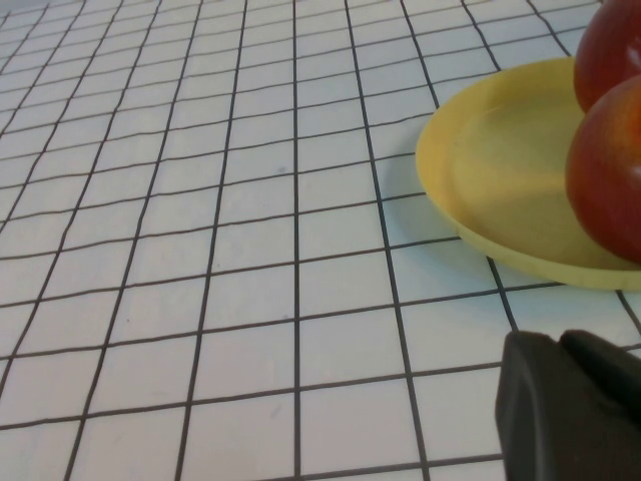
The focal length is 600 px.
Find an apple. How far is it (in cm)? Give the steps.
Pixel: (604, 159)
Opposite edges: (603, 96), (603, 246)
Apparent span = 246 − 96 = 150 px
True span ≈ 6.4 cm
Distance from the camera = focal length × true span ÷ apparent span = 600 × 6.4 ÷ 150 = 25.6 cm
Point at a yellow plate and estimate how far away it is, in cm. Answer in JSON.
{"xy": [493, 147], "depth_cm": 35.6}
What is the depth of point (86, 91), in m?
0.54
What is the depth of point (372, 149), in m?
0.39
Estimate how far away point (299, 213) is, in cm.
35.6
